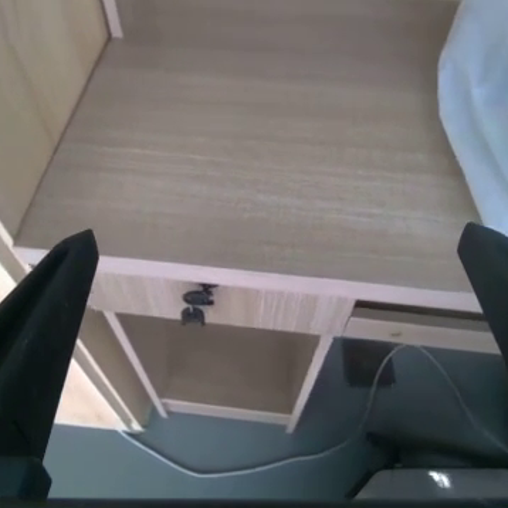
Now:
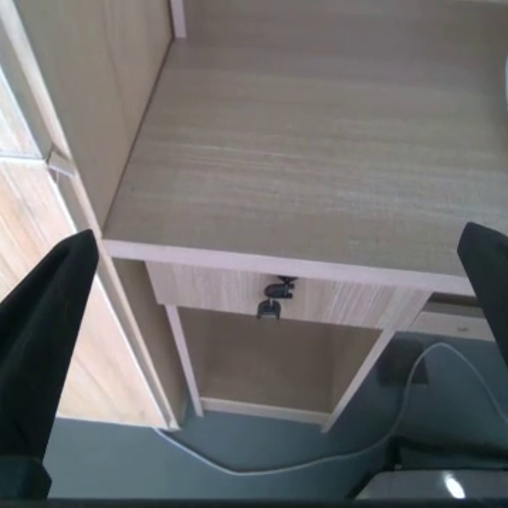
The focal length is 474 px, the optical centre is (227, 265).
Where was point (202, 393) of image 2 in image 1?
[162, 395]
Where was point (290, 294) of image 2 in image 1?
[211, 301]
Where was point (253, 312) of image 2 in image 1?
[180, 319]
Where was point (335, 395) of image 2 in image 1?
[294, 397]
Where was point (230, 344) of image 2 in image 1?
[193, 345]
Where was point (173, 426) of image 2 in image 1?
[136, 428]
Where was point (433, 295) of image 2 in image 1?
[358, 303]
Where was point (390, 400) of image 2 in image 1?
[357, 401]
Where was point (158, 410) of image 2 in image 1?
[113, 412]
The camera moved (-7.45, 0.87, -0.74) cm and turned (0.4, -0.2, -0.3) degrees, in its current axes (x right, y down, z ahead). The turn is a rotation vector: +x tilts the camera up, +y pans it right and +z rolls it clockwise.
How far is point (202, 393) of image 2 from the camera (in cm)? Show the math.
Same point in image 1: (162, 395)
Lens distortion: small
Without the rotation = (162, 395) rotated by (-0.4, 0.2, 0.3) degrees = (163, 398)
Shift in x = 163 - 202 = -39 px
Pixels from centre = 163 - 227 = -64 px
Depth = (focal length * move right - pixels from centre * move ahead) / shift = (474 * (-7.45) - (-64) * (-0.74)) / (-39) = (-3531.3 - 47.36) / (-39) = -3578.66 / (-39) = 91.8 cm
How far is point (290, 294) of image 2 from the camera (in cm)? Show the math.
Same point in image 1: (211, 301)
Lens distortion: small
Without the rotation = (211, 301) rotated by (-0.4, 0.2, 0.3) degrees = (212, 304)
Shift in x = 212 - 290 = -78 px
Pixels from centre = 212 - 227 = -15 px
Depth = (focal length * move right - pixels from centre * move ahead) / shift = (474 * (-7.45) - (-15) * (-0.74)) / (-78) = (-3531.3 - 11.1) / (-78) = -3542.4 / (-78) = 45.4 cm
